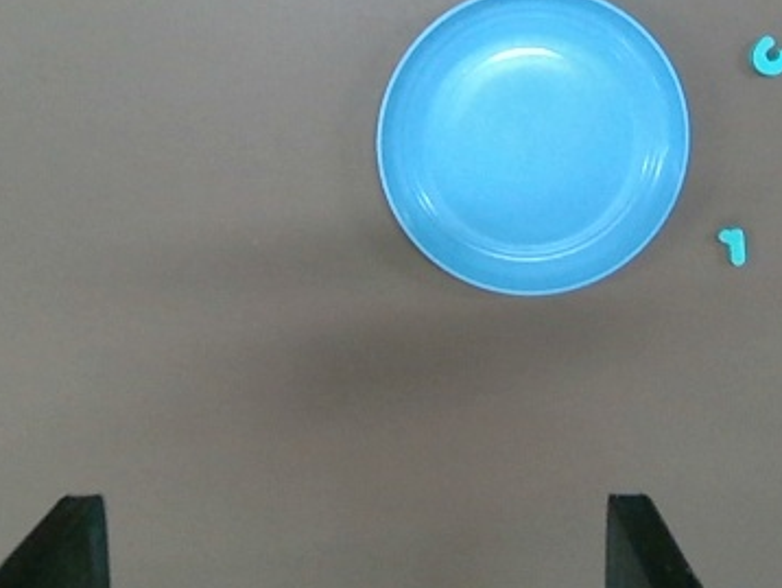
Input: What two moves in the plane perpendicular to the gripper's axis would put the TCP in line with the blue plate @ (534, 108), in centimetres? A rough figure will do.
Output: right by 9 centimeters / up by 8 centimeters
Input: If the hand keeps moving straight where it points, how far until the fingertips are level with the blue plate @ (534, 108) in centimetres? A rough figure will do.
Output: 40 centimeters
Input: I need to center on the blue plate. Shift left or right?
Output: right
